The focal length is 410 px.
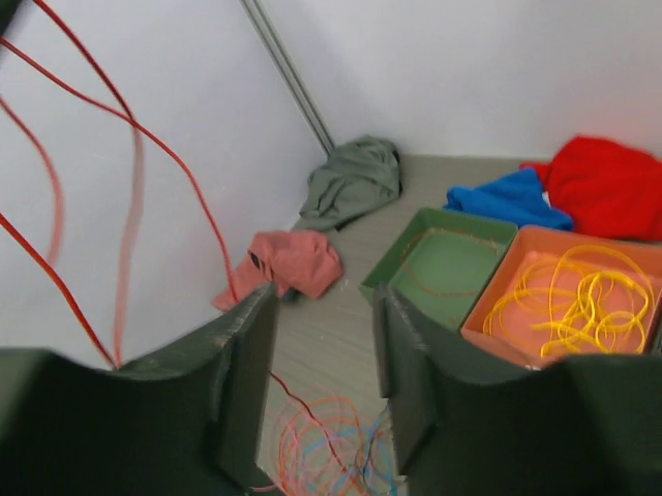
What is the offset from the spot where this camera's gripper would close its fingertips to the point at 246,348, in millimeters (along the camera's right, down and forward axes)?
(-19, 7, -48)

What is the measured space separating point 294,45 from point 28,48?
489 millimetres

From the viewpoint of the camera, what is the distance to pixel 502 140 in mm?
772

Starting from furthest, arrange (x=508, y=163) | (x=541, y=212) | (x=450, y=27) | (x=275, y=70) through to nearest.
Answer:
1. (x=275, y=70)
2. (x=508, y=163)
3. (x=450, y=27)
4. (x=541, y=212)

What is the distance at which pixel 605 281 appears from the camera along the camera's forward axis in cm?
53.9

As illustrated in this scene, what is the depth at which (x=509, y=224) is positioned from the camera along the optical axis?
0.61 m

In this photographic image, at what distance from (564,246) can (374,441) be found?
0.38 m

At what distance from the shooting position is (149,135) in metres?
0.76

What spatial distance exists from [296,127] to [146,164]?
1.247 ft

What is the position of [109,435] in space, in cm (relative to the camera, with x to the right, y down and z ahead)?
(-2.6, 2.2, 4.7)

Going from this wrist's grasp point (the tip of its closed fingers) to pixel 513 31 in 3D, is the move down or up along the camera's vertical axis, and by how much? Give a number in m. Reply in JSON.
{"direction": "up", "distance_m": 0.347}

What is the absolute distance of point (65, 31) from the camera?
641 millimetres

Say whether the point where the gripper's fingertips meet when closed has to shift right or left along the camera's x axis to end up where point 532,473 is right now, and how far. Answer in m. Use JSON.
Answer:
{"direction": "right", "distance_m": 0.025}

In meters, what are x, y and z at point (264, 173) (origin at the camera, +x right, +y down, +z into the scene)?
(-0.162, -0.177, 0.961)

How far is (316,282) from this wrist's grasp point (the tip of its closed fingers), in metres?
0.61

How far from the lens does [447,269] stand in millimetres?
678

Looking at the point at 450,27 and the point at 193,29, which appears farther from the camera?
the point at 193,29

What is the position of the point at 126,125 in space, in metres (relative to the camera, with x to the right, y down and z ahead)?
(-0.374, -0.222, 0.731)

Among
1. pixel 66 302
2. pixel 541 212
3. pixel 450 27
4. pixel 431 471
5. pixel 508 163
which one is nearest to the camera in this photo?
pixel 431 471

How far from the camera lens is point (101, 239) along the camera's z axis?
2.415ft

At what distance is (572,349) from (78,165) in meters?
0.81

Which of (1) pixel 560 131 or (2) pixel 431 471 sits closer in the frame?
(2) pixel 431 471

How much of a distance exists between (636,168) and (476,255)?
257 millimetres

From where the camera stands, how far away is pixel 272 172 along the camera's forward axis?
975 mm

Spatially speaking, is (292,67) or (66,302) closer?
(66,302)

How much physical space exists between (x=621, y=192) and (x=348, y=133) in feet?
2.04

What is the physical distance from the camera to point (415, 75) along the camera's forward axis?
773 mm
